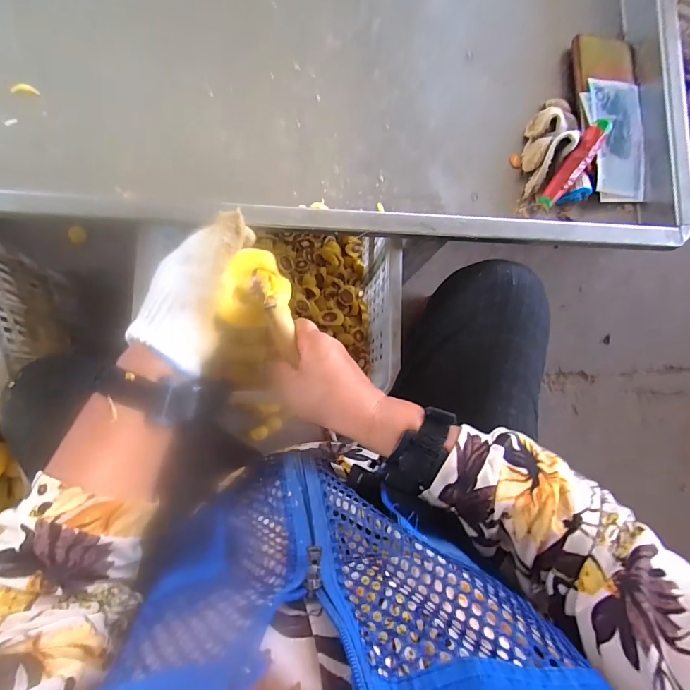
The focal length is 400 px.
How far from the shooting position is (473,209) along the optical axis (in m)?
0.464

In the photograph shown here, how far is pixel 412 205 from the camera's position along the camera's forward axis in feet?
1.481

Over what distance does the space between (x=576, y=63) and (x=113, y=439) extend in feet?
2.145

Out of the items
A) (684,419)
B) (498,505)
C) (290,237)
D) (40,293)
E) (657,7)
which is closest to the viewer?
(498,505)

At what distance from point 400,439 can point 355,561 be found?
0.291 ft

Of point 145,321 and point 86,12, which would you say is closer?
point 145,321

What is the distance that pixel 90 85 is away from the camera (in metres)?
0.426

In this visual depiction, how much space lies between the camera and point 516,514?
26.4cm

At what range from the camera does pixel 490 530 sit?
273mm

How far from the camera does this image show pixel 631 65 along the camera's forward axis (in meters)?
0.518

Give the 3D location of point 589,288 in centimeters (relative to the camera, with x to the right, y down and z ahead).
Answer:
(59.8, -13.9, 97.4)

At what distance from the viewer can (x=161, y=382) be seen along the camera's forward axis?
286 millimetres

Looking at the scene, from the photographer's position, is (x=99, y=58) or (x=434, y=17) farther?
(x=434, y=17)

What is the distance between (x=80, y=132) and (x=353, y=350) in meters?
0.498

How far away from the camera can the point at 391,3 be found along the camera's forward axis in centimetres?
47.7

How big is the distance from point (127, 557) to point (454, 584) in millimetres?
219

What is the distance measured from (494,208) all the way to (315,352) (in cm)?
30.3

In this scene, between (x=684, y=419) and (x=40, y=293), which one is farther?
(x=684, y=419)

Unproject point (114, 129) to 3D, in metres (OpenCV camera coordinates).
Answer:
(-0.248, -0.232, 0.428)

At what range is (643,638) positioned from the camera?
0.194 meters

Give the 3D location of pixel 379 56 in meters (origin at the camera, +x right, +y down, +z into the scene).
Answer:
(0.040, -0.337, 0.466)

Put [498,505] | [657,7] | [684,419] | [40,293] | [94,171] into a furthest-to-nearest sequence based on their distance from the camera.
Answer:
[684,419]
[40,293]
[657,7]
[94,171]
[498,505]

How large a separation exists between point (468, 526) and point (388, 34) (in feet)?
1.760
